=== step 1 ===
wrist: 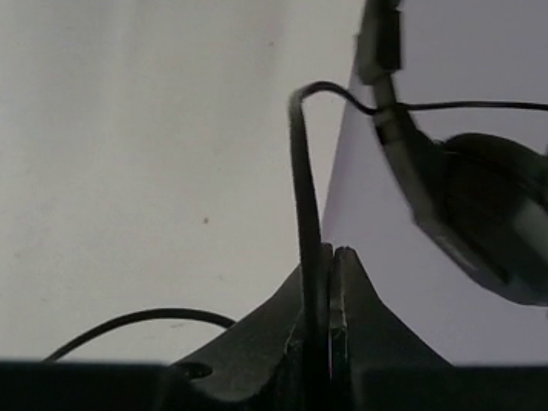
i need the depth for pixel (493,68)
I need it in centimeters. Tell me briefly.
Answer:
Pixel (493,68) has a depth from the camera of 69.1 centimeters.
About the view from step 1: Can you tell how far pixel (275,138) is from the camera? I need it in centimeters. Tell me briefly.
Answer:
The z-distance from the camera to pixel (275,138) is 70.8 centimeters.
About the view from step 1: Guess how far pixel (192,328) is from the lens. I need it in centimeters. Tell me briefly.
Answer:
Pixel (192,328) appears at a camera distance of 66.8 centimeters.
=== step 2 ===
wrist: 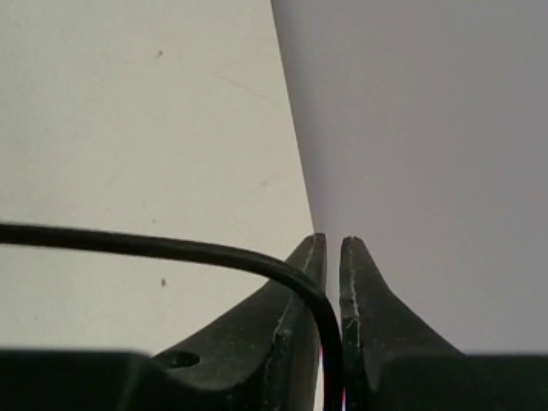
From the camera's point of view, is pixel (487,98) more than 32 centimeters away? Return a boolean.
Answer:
True
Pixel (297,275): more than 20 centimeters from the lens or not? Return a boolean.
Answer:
False
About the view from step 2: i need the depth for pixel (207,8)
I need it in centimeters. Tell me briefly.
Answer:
Along the camera's viewing axis, pixel (207,8) is 61.0 centimeters out.
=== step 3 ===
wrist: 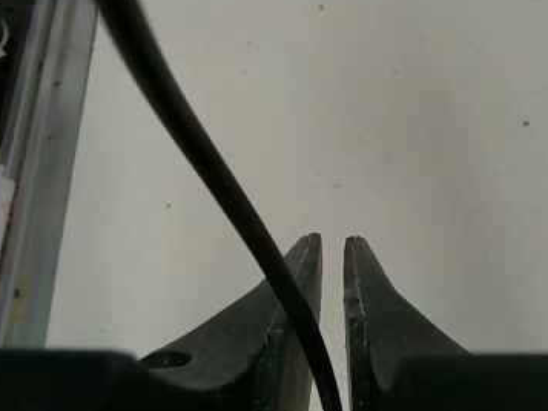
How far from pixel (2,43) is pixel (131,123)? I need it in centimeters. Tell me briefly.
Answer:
Pixel (131,123) and pixel (2,43) are 13.9 centimeters apart.
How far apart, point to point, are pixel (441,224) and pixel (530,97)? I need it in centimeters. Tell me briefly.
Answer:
From pixel (441,224) to pixel (530,97) it is 15.1 centimeters.
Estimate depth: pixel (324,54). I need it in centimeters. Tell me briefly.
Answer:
The estimated depth of pixel (324,54) from the camera is 52.9 centimeters.
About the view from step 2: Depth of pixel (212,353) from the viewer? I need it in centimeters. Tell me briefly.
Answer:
The distance from the camera to pixel (212,353) is 8.1 centimeters.
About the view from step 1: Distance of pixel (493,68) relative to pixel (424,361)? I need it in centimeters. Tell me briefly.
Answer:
Pixel (424,361) and pixel (493,68) sit about 68.8 centimeters from each other.
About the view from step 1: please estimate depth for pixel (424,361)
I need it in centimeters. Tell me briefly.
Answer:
Seen from the camera, pixel (424,361) lies at a depth of 7.6 centimeters.
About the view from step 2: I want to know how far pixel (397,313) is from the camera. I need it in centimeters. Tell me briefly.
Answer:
Pixel (397,313) appears at a camera distance of 9.5 centimeters.
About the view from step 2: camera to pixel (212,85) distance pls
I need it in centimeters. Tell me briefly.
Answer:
Pixel (212,85) is at a depth of 60.8 centimeters.
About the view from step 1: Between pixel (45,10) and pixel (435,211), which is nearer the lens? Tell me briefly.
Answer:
For pixel (435,211) versus pixel (45,10), closer to the camera is pixel (435,211).
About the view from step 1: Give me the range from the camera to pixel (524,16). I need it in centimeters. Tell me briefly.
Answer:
Seen from the camera, pixel (524,16) lies at a depth of 67.0 centimeters.
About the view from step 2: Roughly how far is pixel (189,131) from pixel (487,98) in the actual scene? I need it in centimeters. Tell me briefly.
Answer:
A straight line from pixel (189,131) to pixel (487,98) would be 28.6 centimeters long.
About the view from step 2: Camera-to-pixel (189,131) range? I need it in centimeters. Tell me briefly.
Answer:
From where the picture was taken, pixel (189,131) is about 58.3 centimeters away.
